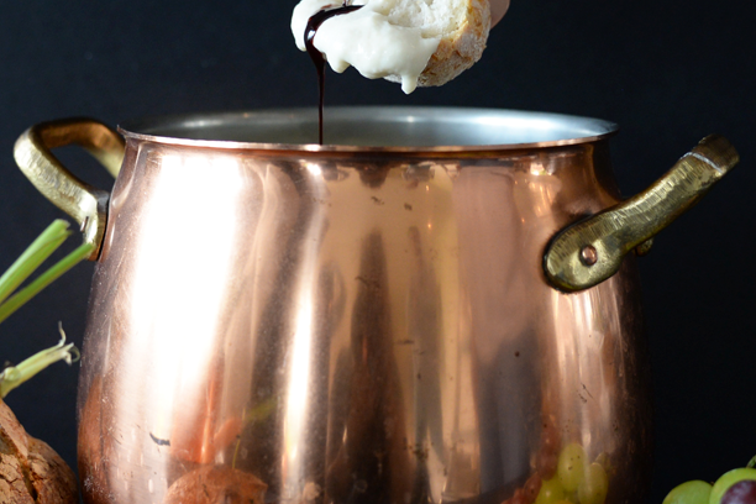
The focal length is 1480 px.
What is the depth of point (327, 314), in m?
0.452
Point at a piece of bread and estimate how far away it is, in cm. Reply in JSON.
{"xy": [402, 27], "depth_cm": 50.7}
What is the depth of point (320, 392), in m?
0.450
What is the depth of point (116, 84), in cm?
69.6
